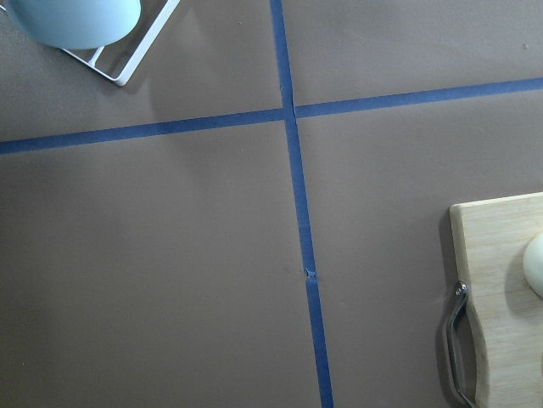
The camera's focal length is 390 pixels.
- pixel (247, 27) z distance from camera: 32.7 centimeters
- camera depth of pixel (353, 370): 32.3 centimeters
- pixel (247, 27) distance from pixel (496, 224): 25.7 centimeters
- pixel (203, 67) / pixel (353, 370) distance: 27.7 centimeters
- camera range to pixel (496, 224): 31.3 centimeters
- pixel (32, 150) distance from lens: 31.9 centimeters
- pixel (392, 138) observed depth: 32.8 centimeters
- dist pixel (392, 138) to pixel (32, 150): 29.4 centimeters
